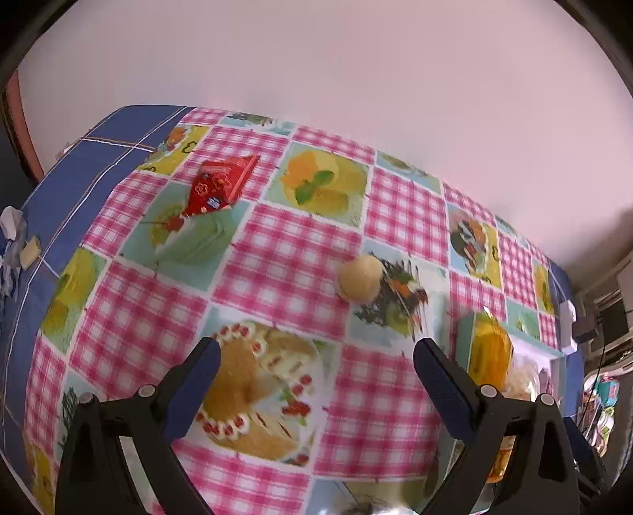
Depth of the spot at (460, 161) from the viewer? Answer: Roughly 306 millimetres.
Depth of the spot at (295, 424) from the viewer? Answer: Roughly 165 millimetres.
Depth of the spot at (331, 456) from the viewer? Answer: Roughly 157 millimetres.
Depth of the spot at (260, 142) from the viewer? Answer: Roughly 292 millimetres.
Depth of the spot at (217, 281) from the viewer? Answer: Roughly 206 millimetres.
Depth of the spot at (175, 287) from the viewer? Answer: Roughly 193 millimetres.
